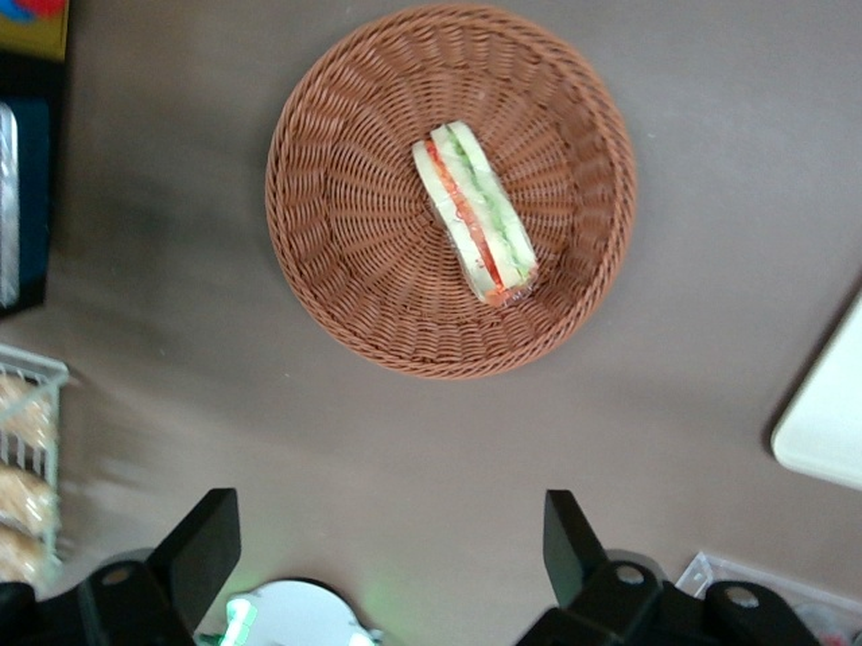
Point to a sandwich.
(x=474, y=211)
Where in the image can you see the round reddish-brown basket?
(x=322, y=271)
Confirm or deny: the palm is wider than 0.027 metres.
I can't see the palm here.
